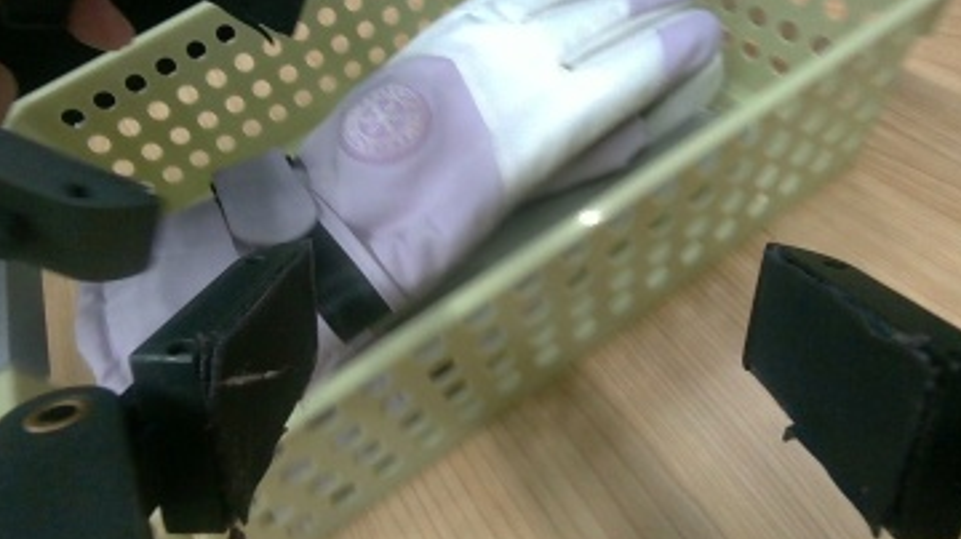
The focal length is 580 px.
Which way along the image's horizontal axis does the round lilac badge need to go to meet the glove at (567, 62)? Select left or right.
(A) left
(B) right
(B) right
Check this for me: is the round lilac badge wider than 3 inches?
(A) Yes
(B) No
(B) No
